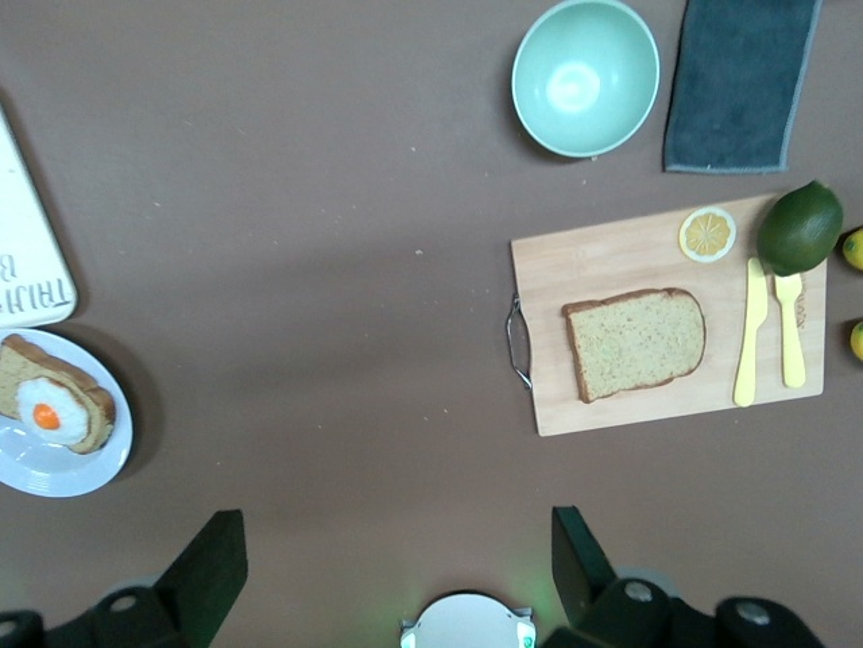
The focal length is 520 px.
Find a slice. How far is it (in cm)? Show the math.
Position in the image: (634, 340)
Endpoints: (574, 354), (706, 327)
Span in the image = √((706 - 574)² + (354 - 327)²) = 135 px
Actual span ≈ 14.5 cm
Distance = focal length · actual span / span in the image = 520 · 14.5 / 135 = 55.9 cm
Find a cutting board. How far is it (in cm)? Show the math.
Position in the image: (600, 262)
Endpoints: (527, 334), (745, 302)
Span in the image = √((745 - 527)² + (334 - 302)²) = 220 px
Actual span ≈ 23.9 cm
Distance = focal length · actual span / span in the image = 520 · 23.9 / 220 = 56.5 cm
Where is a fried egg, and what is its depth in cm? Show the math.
Position in the image: (51, 412)
Endpoints: (17, 391), (87, 432)
Span in the image = √((87 - 17)² + (432 - 391)²) = 81 px
Actual span ≈ 9.0 cm
Distance = focal length · actual span / span in the image = 520 · 9.0 / 81 = 57.8 cm
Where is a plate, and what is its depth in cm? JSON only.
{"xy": [37, 466], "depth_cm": 64.2}
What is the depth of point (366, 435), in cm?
64.0
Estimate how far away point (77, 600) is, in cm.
73.6
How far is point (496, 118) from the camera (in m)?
0.529
